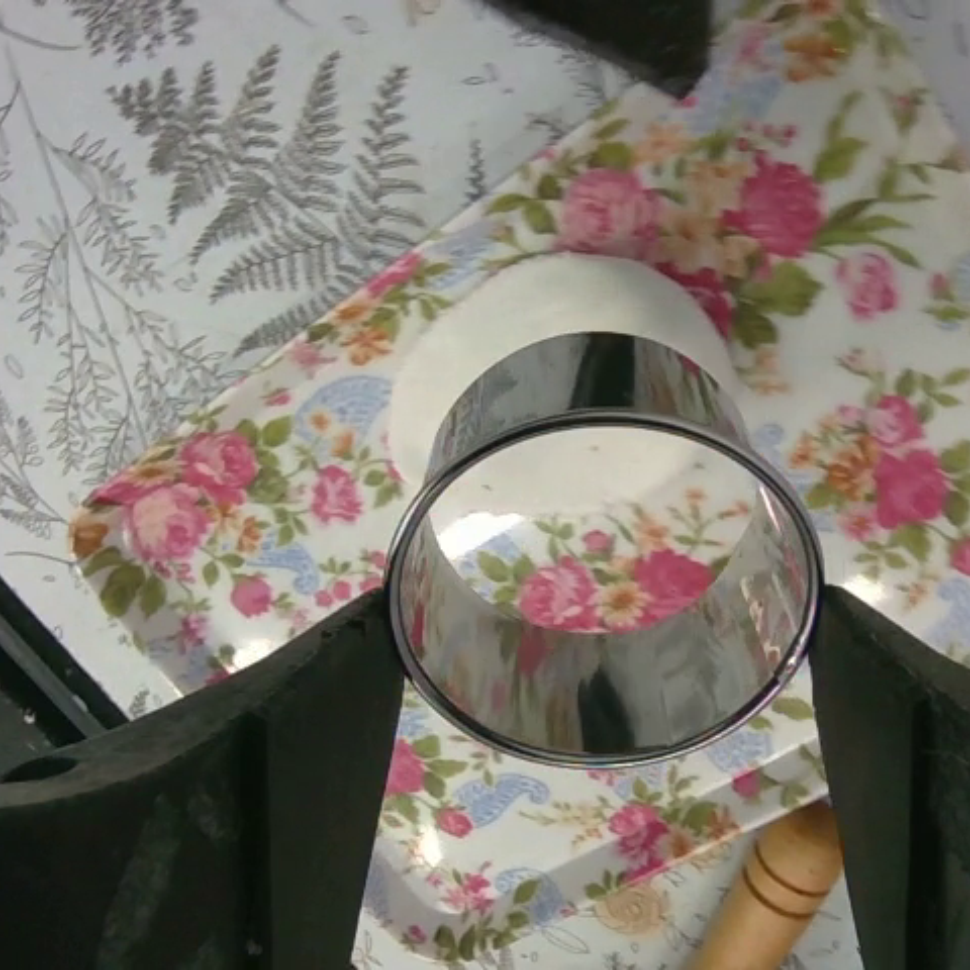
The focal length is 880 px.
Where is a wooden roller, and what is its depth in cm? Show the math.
Pixel: (789, 874)
Edge pixels: (740, 875), (811, 917)
Size in pixels = √((811 − 740)² + (917 − 875)²) = 82 px
True size ≈ 2.6 cm
Distance from the camera = focal length × true size ÷ size in pixels = 880 × 2.6 ÷ 82 = 27.9 cm
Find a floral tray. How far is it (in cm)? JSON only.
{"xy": [783, 186], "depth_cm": 24.3}
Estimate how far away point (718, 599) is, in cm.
17.1
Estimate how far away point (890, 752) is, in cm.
10.6
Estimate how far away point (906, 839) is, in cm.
10.0
